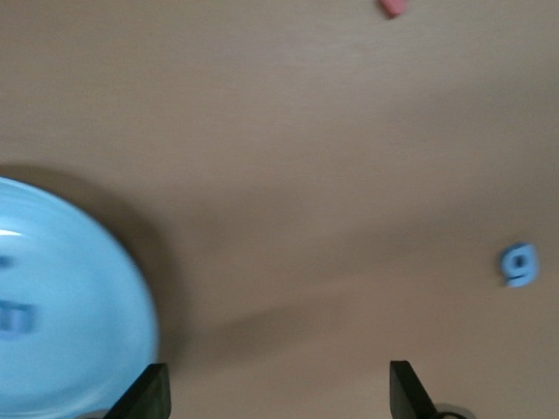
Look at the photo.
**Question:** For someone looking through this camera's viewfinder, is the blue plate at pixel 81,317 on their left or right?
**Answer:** left

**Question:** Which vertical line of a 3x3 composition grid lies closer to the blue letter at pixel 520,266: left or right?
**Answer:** right

